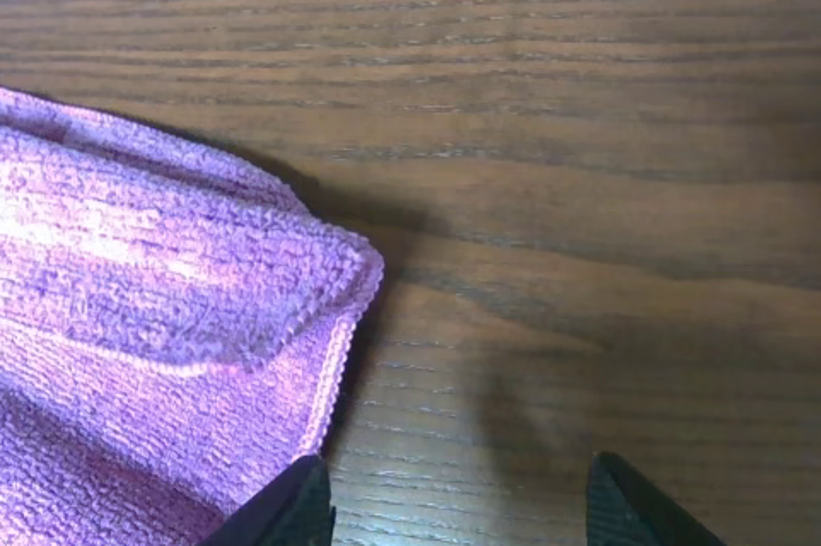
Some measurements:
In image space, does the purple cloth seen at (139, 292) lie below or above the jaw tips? In the photo, the purple cloth seen at (139, 292) is above the jaw tips.
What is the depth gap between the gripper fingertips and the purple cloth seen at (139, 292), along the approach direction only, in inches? That'd be 2.6 inches.
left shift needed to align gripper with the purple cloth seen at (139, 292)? Yes
